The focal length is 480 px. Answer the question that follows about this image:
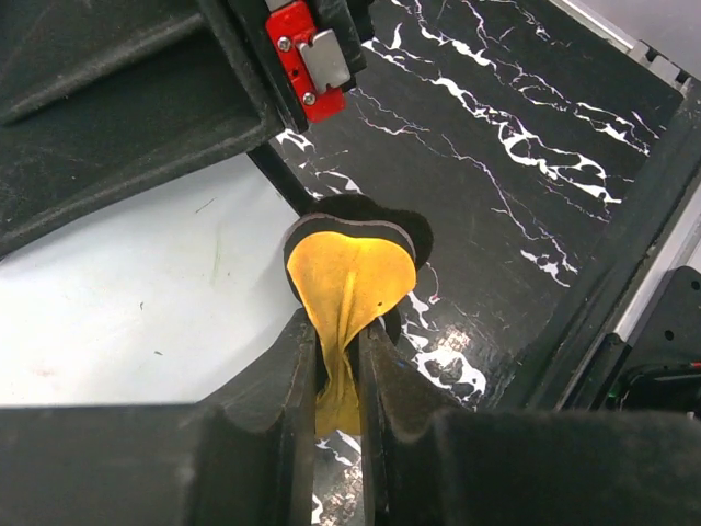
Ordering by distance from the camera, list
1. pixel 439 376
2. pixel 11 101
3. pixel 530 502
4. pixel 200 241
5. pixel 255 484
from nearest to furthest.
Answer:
pixel 530 502 → pixel 255 484 → pixel 11 101 → pixel 200 241 → pixel 439 376

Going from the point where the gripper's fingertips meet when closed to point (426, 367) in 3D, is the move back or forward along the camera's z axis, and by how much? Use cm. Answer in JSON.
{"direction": "forward", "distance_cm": 12.0}

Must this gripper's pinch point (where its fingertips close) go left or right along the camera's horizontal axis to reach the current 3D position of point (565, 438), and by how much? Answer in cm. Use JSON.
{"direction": "right", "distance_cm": 1.9}

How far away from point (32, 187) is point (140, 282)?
35 mm

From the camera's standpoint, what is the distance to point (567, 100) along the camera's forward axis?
333 millimetres

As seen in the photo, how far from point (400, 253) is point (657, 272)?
270 mm

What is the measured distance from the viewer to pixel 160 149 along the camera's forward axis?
0.324 feet

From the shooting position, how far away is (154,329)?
132mm

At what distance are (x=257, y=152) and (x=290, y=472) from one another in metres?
0.08

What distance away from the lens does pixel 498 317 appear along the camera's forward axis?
28.4cm

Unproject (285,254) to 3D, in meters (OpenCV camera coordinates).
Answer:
(-0.017, -0.002, 0.122)

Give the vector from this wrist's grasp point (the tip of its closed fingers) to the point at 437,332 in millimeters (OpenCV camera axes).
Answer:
(55, 21, 127)

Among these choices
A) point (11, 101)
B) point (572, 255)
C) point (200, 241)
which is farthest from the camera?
point (572, 255)

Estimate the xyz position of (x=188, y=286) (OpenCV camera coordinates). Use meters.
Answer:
(-0.044, 0.007, 0.130)

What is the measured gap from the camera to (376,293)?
0.392 ft

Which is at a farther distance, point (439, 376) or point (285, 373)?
point (439, 376)

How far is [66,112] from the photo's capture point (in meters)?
0.09

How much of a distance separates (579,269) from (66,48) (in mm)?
294

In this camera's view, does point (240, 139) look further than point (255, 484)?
Yes

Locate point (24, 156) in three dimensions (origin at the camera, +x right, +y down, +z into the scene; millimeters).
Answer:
(-67, -22, 95)

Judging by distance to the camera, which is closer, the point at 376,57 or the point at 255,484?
the point at 255,484

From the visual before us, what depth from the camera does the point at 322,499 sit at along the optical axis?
24.4 cm

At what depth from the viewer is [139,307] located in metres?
0.13

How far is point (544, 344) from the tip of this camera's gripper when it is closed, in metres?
0.18

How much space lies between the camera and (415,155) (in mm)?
305

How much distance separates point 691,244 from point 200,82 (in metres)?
0.34

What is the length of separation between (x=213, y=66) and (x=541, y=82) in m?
0.30
